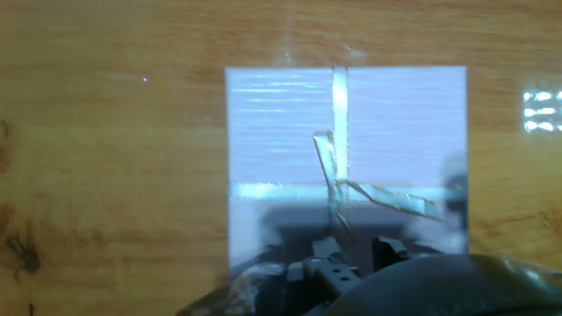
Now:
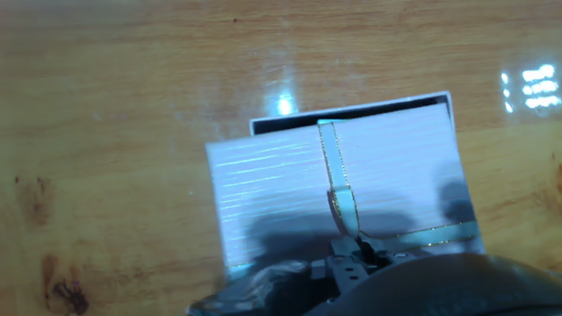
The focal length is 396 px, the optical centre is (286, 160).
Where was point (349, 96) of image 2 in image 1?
hidden
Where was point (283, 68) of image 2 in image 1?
[278, 35]
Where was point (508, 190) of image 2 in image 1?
[510, 201]
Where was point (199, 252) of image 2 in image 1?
[163, 223]
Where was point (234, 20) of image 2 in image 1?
out of view
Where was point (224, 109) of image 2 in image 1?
[208, 72]
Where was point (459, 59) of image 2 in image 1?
[476, 49]
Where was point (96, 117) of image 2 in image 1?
[70, 64]
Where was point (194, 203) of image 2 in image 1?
[164, 170]
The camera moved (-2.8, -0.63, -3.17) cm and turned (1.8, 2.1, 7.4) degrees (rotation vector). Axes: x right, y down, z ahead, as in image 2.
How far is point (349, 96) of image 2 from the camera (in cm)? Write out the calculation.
In image 1: hidden, so can't triangulate
Depth by eye ≈ 35.9 cm
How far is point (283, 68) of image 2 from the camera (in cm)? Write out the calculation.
In image 1: (278, 35)
Lens distortion: small
With the camera's turn undone = (278, 35) rotated by (-1.8, -2.1, -7.4) degrees = (249, 51)
Parallax in x = 249 - 283 = -34 px
Pixels from centre = 249 - 286 = -37 px
Depth = (focal length · move right - pixels from centre · move ahead) / parallax = (396 · (-2.8) - (-37) · (-3.17)) / (-34) = (-1108.8 - 117.29) / (-34) = -1226.09 / (-34) = 36.1 cm
